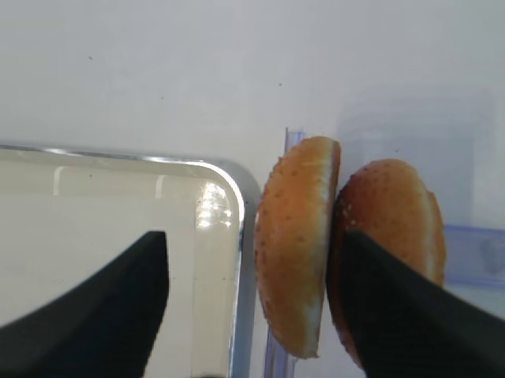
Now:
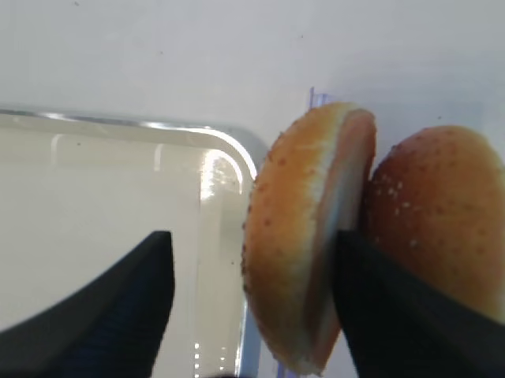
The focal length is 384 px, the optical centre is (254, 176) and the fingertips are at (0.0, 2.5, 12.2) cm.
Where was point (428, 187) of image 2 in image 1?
[368, 207]
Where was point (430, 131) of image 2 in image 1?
[374, 164]
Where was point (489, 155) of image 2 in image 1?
[414, 182]
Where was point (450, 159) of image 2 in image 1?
[383, 185]
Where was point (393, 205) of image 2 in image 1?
[345, 223]
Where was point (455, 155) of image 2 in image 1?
[387, 182]
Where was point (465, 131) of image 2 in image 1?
[399, 163]
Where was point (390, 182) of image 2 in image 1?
[343, 205]
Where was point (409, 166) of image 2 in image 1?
[356, 192]
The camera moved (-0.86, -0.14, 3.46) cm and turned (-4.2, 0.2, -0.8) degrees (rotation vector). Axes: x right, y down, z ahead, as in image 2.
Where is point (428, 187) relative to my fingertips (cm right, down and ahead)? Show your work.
In image 1: (368, 207)
Lens distortion: small
Corrected for the turn = (368, 207) rotated by (4.2, -0.2, 0.8) degrees = (366, 180)
Shift in x = 366 - 428 = -62 px
Pixels from centre = 366 - 254 = 112 px
Depth = (focal length × move right - pixels from centre × move ahead) / shift = (384 × (-0.86) - 112 × 3.46) / (-62) = (-330.24 - 387.52) / (-62) = -717.76 / (-62) = 11.6 cm
Right of the camera = (x - centre x) × depth / focal length = (428 - 254) × 11.6 / 384 = 5.3 cm
Down from the camera = (y - centre y) × depth / focal length = (187 - 176) × 11.6 / 384 = 0.3 cm
From the fingertips = (right, down, depth) - fingertips = (5.3, 0.3, 11.6) - (0.0, 2.5, 12.2) = (5.3, -2.2, -0.6) cm
Would the fingertips close on that exact spot? no
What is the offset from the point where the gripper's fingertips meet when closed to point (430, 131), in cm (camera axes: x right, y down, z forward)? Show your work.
In image 1: (374, 164)
Lens distortion: small
Corrected for the turn = (374, 164) rotated by (4.2, -0.2, 0.8) degrees = (373, 137)
Shift in x = 373 - 430 = -57 px
Pixels from centre = 373 - 254 = 119 px
Depth = (focal length × move right - pixels from centre × move ahead) / shift = (384 × (-0.86) - 119 × 3.46) / (-57) = (-330.24 - 411.74) / (-57) = -741.98 / (-57) = 13.0 cm
Right of the camera = (x - centre x) × depth / focal length = (430 - 254) × 13.0 / 384 = 6.0 cm
Down from the camera = (y - centre y) × depth / focal length = (131 - 176) × 13.0 / 384 = -1.5 cm
From the fingertips = (right, down, depth) - fingertips = (6.0, -1.5, 13.0) - (0.0, 2.5, 12.2) = (6.0, -4.0, 0.8) cm
Would the fingertips close on that exact spot? no
